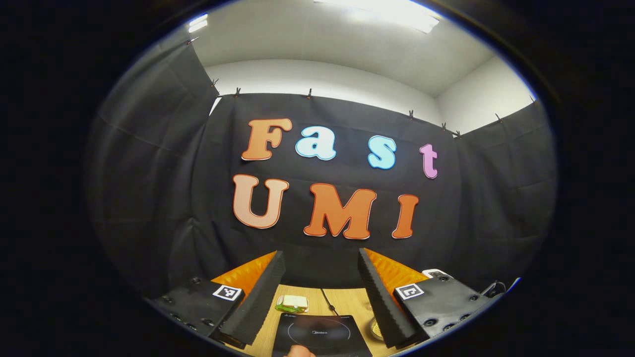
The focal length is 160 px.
Q: Please verify whether the lens is less than 0.46 m from the spot at <264, 175>.
[1] Yes
[2] No
A: 2
Q: Between the spot at <313, 68> and the spot at <240, 183>, which is further from where the shot was taken?
[1] the spot at <313, 68>
[2] the spot at <240, 183>
A: 1
Q: Estimate how far from the lens the spot at <426, 171> is.
[1] 0.18 m
[2] 0.84 m
[3] 0.39 m
A: 2
Q: If I'm looking through this camera, how far away is the spot at <294, 133>?
[1] 0.17 m
[2] 0.89 m
[3] 0.29 m
[4] 0.51 m
A: 2
Q: How far off is the spot at <251, 147> from whoever took this picture?
[1] 0.85 m
[2] 2.58 m
[3] 4.51 m
[4] 1.48 m
A: 1
Q: i need the depth for the spot at <217, 149>
[1] 0.82 m
[2] 1.35 m
A: 1
Q: need distance the spot at <313, 68> to the spot at <264, 175>
[1] 1.35 m
[2] 4.45 m
[3] 2.45 m
[4] 8.09 m
A: 3
